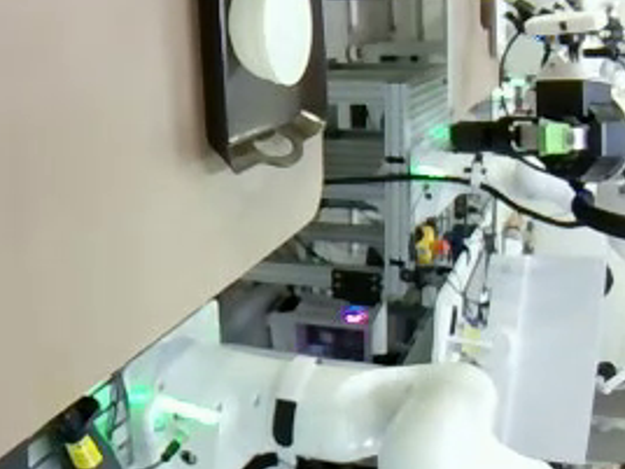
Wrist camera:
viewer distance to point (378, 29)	370.4 centimeters
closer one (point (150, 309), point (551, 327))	Point (150, 309)
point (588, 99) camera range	71.6 centimeters
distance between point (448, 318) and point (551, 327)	51.1 centimeters
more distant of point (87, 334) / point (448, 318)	Point (448, 318)
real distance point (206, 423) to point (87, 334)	41.2 centimeters
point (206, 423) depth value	97.4 centimeters
